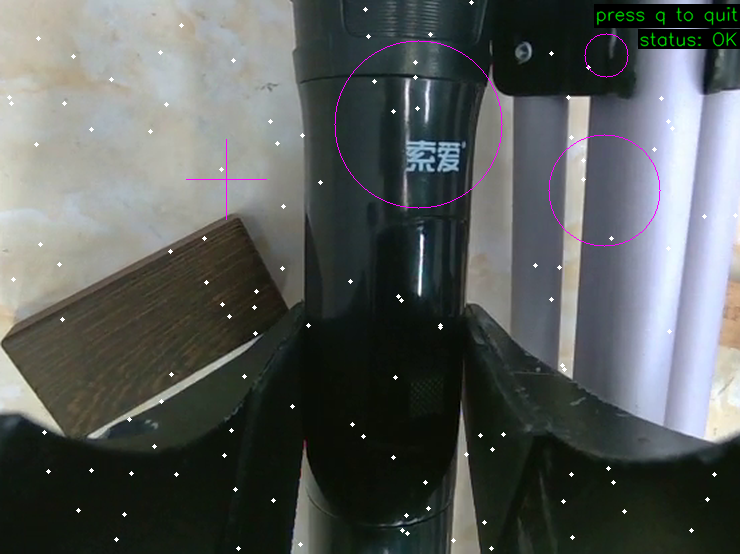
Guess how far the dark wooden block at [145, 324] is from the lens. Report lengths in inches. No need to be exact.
5 inches from the camera.
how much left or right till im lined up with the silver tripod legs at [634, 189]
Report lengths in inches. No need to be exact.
2 inches to the right, approximately.
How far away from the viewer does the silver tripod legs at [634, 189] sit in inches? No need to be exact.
Looks like 4 inches.
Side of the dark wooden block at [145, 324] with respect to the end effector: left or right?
From what I can see, left.
